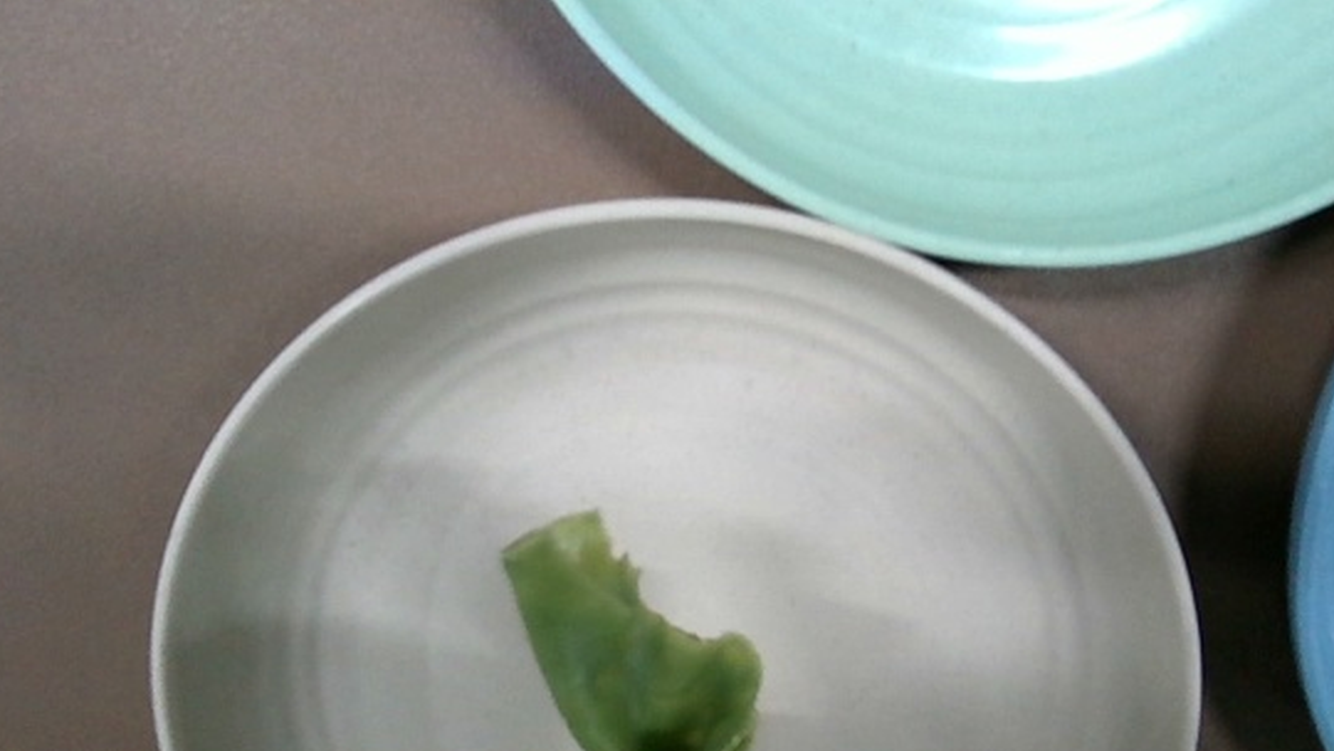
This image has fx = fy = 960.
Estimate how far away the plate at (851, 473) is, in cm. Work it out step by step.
True size ≈ 18.4 cm
Opposite edges: (167, 563), (1191, 619)
Size in pixels = √((1191 - 167)² + (619 - 563)²) = 1026 px
Depth = focal length × true size / size in pixels = 960 × 18.4 / 1026 = 17.2 cm
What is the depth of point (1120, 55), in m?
0.159
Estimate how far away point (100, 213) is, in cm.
17.8
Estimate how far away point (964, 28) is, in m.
0.159
